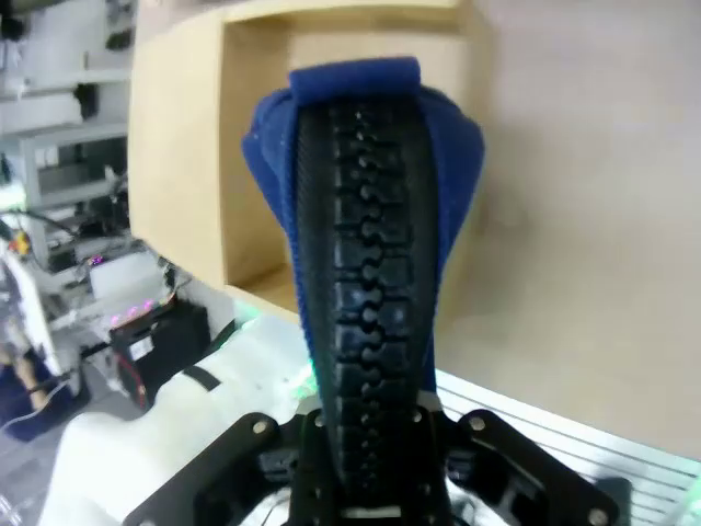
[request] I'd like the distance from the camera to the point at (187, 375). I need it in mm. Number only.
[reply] 465
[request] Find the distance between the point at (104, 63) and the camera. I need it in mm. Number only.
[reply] 1864
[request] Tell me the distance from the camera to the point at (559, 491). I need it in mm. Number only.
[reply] 86
